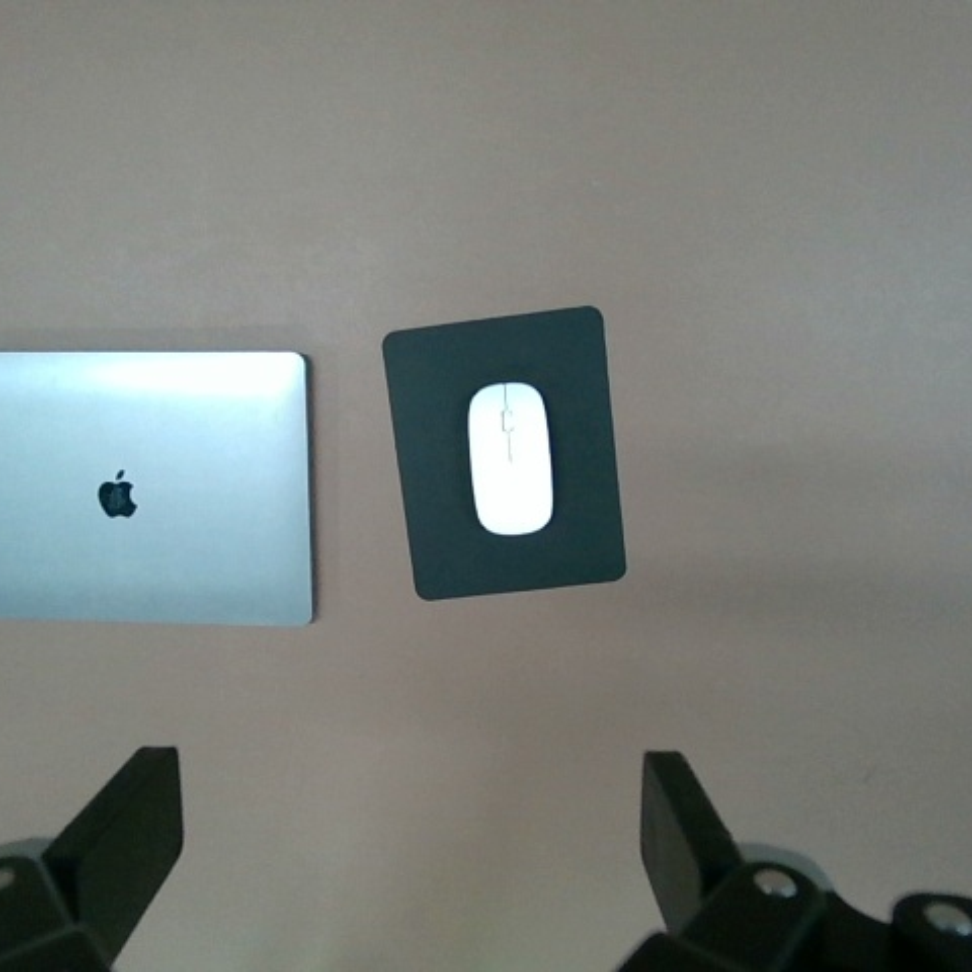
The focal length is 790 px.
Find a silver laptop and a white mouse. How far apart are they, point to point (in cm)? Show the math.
Silver laptop: pixel (110, 484), depth ≈ 60.7 cm
White mouse: pixel (505, 414), depth ≈ 57.2 cm
Difference across the image ≈ 30.8 cm
Depth difference = 60.7 − 57.2 = 3.5 cm
Total distance = √(difference across the image² + depth difference²) = √(30.8² + 3.5²) = 31.0 cm
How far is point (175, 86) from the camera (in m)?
0.565
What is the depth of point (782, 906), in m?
0.101
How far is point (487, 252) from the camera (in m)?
0.573
